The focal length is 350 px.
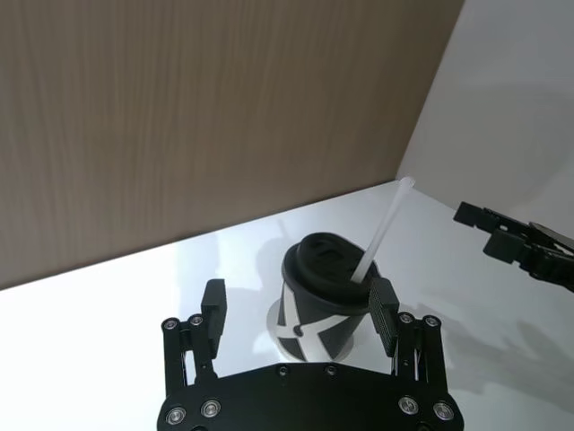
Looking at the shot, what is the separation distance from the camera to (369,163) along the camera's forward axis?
744 mm

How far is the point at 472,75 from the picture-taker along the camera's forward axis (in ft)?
2.17

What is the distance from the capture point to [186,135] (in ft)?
1.28

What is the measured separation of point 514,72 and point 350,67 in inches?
12.46

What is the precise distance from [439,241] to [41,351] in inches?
23.68

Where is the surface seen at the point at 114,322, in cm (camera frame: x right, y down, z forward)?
(-16.4, 10.0, 33.3)

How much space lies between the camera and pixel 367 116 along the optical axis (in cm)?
63.7

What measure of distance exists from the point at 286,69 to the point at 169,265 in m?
0.28

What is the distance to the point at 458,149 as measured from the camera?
71.5cm

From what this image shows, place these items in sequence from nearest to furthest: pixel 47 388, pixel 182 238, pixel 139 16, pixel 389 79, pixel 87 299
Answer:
pixel 47 388 < pixel 139 16 < pixel 87 299 < pixel 182 238 < pixel 389 79

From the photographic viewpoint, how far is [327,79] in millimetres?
507

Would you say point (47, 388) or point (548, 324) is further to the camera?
point (548, 324)

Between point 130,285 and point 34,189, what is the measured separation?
0.13 meters

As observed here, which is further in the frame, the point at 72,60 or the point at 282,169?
the point at 282,169

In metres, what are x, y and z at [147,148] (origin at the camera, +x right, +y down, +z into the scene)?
(-0.144, -0.071, 0.366)

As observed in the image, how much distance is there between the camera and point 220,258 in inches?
17.78

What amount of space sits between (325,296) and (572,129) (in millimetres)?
574

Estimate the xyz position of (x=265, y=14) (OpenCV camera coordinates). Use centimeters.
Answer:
(-2.2, -21.9, 38.0)

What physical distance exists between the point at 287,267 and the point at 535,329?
15.86 inches

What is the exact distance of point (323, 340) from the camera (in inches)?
11.90

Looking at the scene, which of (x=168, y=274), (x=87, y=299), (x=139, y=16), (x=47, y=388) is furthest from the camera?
(x=168, y=274)

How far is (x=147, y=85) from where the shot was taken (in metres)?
0.33

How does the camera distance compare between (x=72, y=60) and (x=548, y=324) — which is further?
(x=548, y=324)
